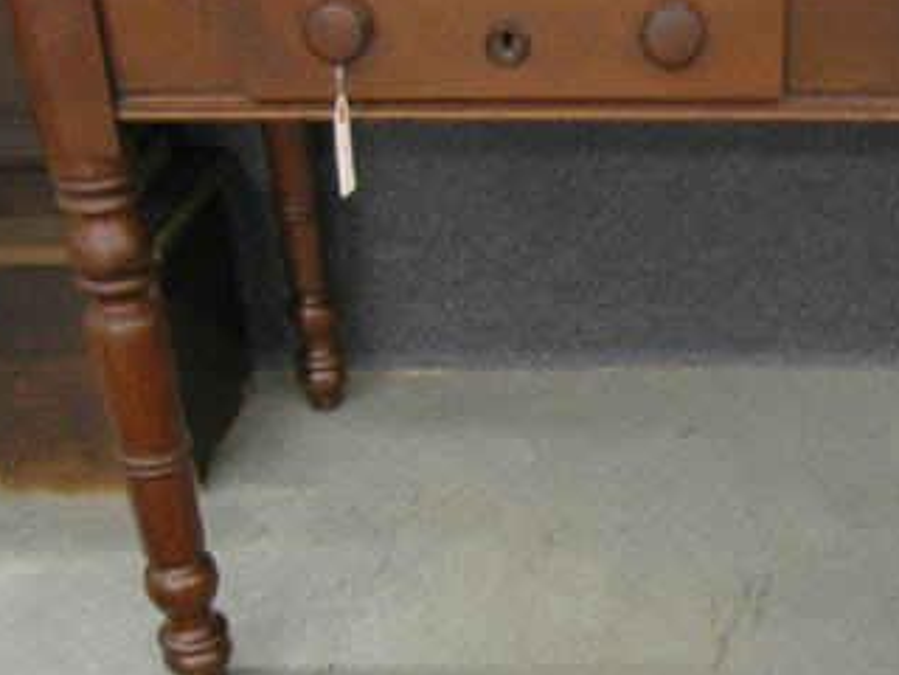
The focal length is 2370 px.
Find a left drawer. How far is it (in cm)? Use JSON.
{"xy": [507, 26], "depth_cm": 183.0}
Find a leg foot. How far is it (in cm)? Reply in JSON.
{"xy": [192, 625], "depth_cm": 209.4}
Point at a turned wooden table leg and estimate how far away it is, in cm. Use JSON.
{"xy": [119, 299], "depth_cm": 192.4}
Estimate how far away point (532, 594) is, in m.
2.285
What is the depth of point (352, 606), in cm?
226.0
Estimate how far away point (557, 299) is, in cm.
264.9
